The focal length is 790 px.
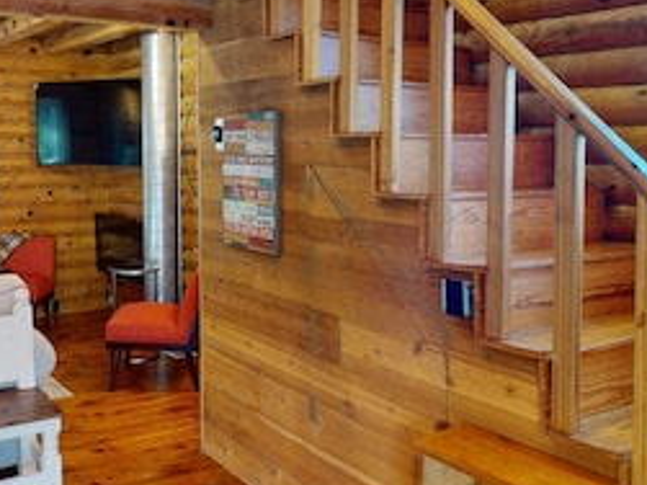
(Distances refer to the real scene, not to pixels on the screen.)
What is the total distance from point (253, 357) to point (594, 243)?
1475mm

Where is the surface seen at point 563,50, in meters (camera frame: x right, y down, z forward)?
(0.94, -0.77, 3.21)

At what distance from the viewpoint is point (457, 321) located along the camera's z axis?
8.17 ft

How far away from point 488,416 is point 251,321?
135cm

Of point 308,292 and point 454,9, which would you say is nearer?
point 454,9

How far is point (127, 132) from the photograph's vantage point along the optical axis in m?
6.31

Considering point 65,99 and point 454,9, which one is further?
point 65,99

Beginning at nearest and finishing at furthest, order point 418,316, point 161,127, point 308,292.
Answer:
point 418,316, point 308,292, point 161,127

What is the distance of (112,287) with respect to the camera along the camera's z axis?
6.94 meters

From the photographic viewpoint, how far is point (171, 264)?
559 cm

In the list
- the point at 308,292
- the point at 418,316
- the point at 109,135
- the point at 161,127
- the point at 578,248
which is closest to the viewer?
the point at 578,248

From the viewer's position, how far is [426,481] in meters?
2.37

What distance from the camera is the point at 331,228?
293cm

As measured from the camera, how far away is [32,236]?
22.3 feet

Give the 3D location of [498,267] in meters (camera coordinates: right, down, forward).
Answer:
(0.48, 0.06, 2.26)

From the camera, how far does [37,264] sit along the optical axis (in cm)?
641

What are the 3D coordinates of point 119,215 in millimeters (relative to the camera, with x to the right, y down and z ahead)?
(-1874, -251, 7146)

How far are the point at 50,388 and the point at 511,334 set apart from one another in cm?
351

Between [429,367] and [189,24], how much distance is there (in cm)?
186

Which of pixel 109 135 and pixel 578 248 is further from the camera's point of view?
pixel 109 135

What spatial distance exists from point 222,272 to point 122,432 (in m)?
1.20

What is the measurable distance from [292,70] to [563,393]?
5.06 feet

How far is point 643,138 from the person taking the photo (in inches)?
116
